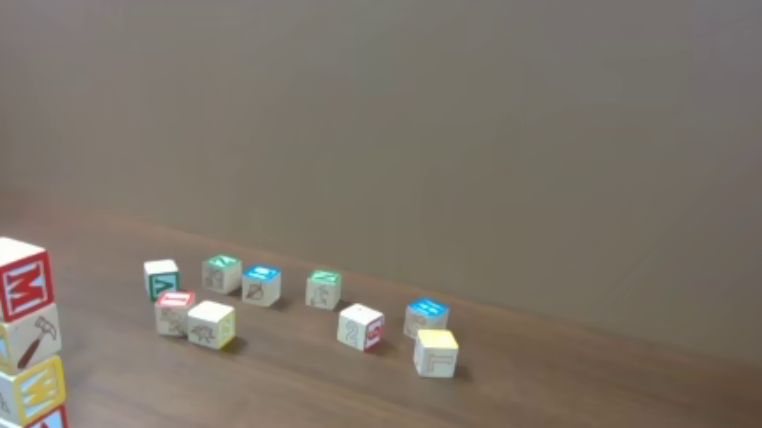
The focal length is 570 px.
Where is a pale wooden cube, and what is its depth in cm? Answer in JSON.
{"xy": [211, 330], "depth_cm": 49.0}
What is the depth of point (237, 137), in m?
0.688
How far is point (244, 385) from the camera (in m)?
0.453
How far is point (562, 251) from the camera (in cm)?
58.9
